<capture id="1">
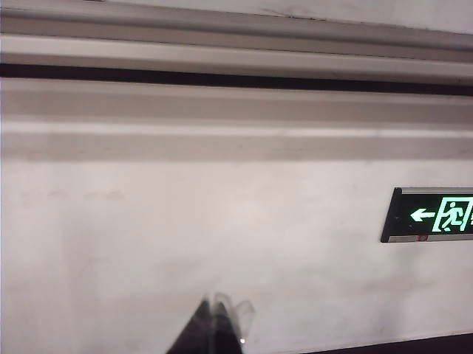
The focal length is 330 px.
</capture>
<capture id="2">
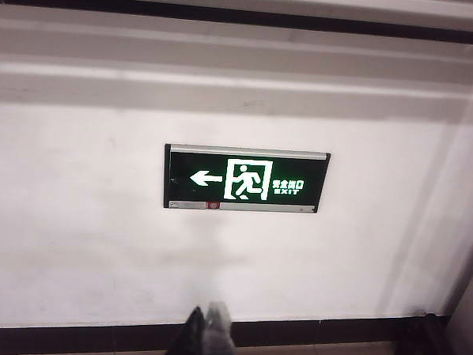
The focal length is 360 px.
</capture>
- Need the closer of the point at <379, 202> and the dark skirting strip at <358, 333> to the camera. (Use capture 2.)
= point at <379, 202>
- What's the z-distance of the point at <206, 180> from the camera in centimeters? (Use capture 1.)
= 40
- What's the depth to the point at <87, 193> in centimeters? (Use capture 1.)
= 38
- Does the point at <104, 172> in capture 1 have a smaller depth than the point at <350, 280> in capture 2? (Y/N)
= Y
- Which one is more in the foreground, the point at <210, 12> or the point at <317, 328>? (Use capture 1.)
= point at <210, 12>
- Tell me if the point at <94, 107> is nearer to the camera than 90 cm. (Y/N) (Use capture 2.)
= Y
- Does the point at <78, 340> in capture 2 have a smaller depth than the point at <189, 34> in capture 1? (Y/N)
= N
